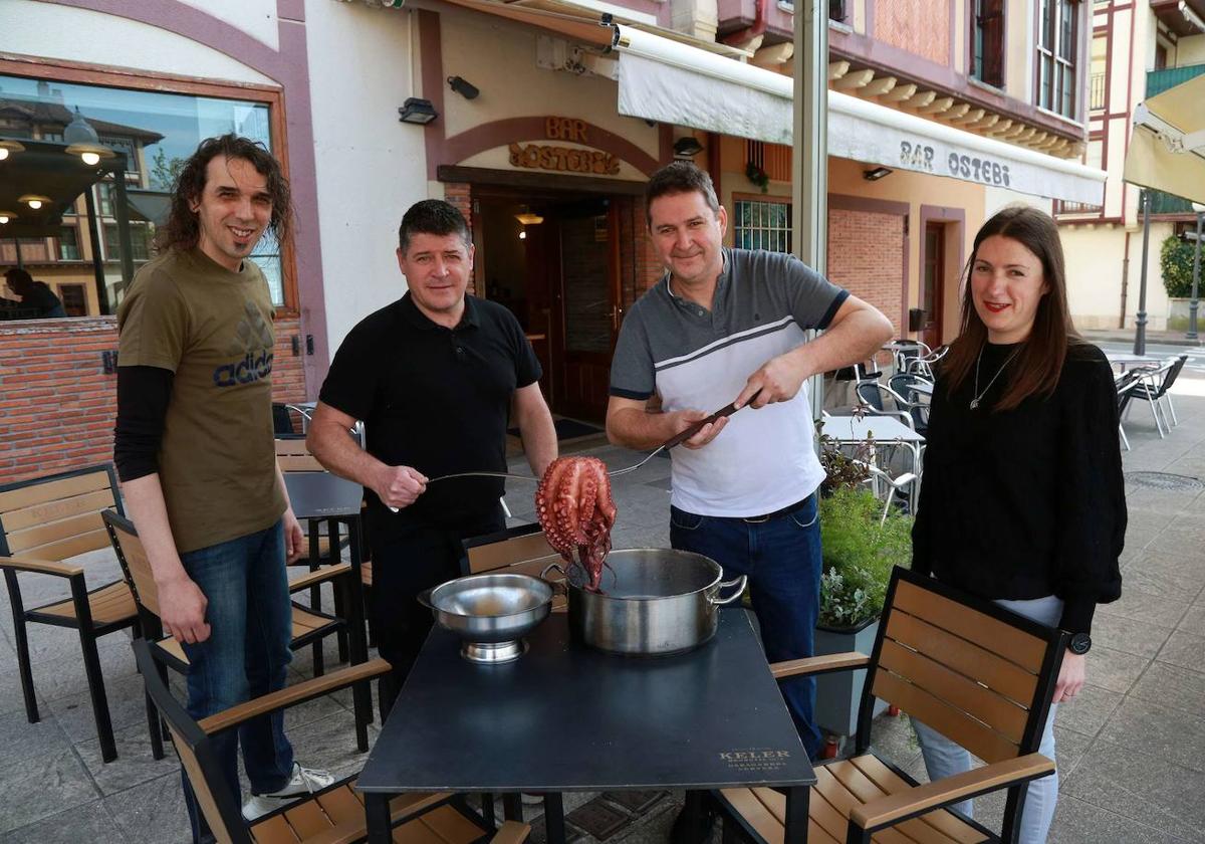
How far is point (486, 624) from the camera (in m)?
2.014
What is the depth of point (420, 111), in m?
7.629
